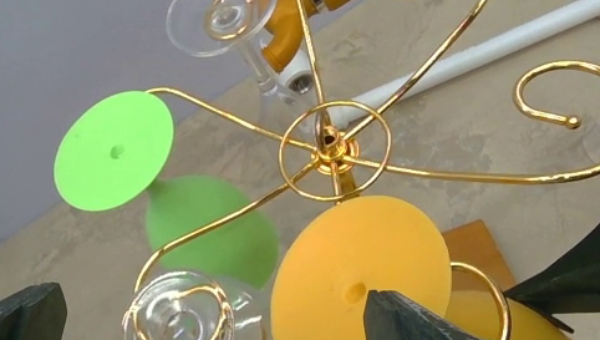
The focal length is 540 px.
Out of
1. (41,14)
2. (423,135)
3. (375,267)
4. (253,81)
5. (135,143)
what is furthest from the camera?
(253,81)

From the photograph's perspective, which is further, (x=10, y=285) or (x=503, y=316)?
(x=10, y=285)

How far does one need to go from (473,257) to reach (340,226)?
35.3 cm

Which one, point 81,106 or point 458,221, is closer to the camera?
point 458,221

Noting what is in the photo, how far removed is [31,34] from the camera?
1.803ft

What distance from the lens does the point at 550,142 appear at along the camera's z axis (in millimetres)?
590

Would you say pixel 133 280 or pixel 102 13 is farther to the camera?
pixel 133 280

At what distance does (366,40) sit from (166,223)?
46.3cm

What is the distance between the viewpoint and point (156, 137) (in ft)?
0.926

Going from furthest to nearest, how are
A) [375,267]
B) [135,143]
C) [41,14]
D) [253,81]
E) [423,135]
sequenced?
[253,81] → [423,135] → [41,14] → [135,143] → [375,267]

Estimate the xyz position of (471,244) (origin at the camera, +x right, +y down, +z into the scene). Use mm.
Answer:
(163, 73, 538)

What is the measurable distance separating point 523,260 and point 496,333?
356 mm

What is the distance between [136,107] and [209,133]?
1.364ft

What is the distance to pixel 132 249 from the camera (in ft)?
2.144

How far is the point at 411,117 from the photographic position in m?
0.645

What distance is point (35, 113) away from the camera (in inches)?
24.11

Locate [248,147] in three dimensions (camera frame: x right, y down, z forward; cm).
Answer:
(-6.8, -2.8, 68.4)

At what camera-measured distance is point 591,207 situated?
54.7 cm

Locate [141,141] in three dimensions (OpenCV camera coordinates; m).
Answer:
(-0.087, -0.016, 0.285)

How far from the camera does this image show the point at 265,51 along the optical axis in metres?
0.356

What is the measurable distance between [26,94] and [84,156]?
0.366 meters

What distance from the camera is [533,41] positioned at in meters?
0.637

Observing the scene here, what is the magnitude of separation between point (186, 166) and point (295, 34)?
14.85 inches
